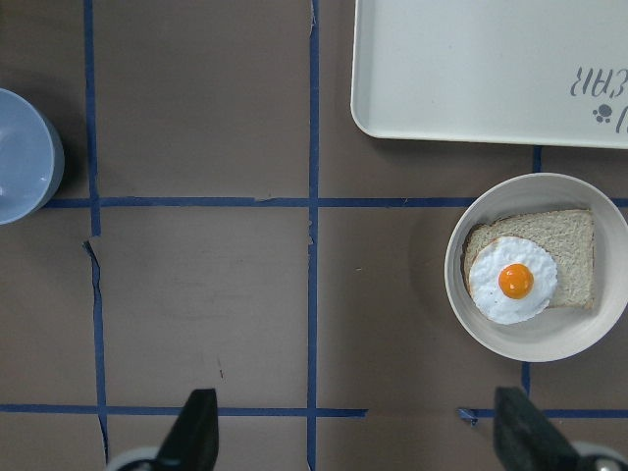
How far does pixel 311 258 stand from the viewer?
502mm

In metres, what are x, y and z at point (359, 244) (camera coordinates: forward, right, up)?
(0.500, 0.045, -0.011)

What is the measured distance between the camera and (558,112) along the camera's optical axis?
1.585 feet

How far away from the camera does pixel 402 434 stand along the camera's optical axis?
0.52 m

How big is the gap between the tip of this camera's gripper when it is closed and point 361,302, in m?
0.35

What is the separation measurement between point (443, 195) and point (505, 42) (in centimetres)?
17.3

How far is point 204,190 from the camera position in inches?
19.57

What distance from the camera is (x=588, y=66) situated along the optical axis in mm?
478

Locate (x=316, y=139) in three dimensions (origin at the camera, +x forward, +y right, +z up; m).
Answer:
(0.491, -0.002, 0.103)

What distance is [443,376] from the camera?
1.678ft

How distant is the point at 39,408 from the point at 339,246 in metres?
0.39

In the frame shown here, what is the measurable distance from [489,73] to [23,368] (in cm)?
61.4

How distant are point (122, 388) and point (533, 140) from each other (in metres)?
0.53

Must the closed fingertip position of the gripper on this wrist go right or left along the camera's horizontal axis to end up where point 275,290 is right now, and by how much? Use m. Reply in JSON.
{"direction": "left", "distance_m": 0.060}

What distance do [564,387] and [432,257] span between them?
21.2 centimetres

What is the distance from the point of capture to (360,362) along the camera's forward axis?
511 millimetres

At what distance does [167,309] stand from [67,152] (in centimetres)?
20.4

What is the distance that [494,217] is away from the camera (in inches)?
19.28

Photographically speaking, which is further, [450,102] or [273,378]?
[273,378]

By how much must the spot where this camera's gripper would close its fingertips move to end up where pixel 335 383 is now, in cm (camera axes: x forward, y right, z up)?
(35.4, 0.7, -11.0)

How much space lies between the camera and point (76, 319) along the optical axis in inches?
20.15

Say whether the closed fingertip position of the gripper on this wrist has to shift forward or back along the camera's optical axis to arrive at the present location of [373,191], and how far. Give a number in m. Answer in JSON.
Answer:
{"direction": "forward", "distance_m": 0.334}

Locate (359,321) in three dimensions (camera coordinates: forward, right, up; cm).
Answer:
(50.7, 4.6, -9.7)
